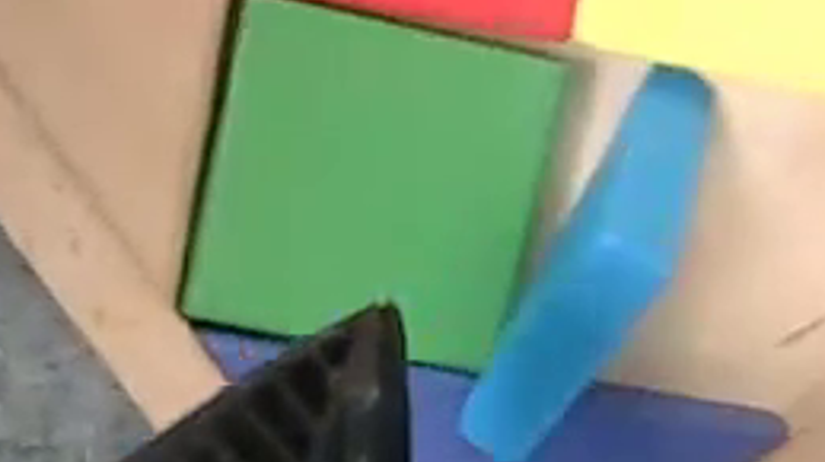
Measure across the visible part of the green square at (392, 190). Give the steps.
Real size ~ 3.5 cm
Edge pixels: (211, 153), (532, 219)
Size in pixels = sqrt((532 - 211)**2 + (219 - 153)**2) = 328 px
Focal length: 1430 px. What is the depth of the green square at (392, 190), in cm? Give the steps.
Depth = focal length * real size / size in pixels = 1430 * 3.5 / 328 = 15.3 cm
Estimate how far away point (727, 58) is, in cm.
15.8
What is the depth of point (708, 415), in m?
0.16
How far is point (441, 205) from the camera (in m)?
0.16
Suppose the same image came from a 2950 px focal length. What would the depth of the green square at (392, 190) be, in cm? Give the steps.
Depth = focal length * real size / size in pixels = 2950 * 3.5 / 328 = 31.5 cm
